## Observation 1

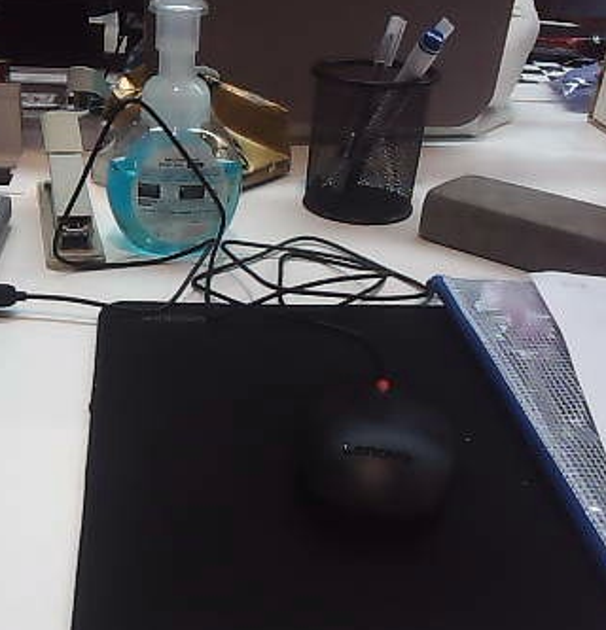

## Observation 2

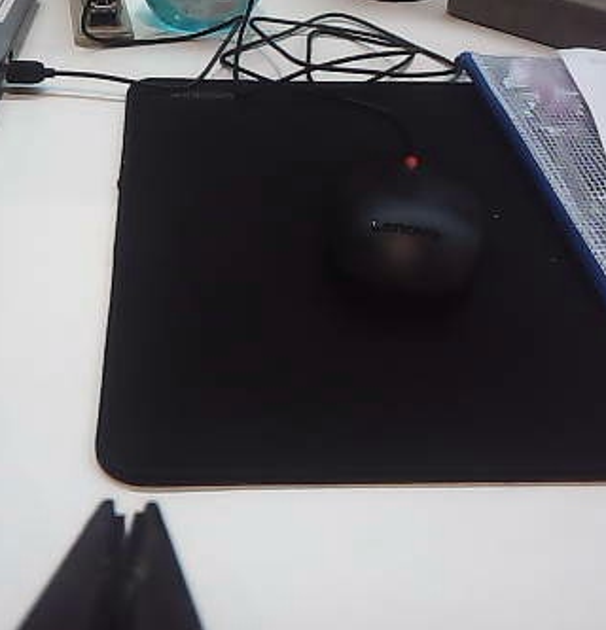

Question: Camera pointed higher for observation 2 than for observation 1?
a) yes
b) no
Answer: b

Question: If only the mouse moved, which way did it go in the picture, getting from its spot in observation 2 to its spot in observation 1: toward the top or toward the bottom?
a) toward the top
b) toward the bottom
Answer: b

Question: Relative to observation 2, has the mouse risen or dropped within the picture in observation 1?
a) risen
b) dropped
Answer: b

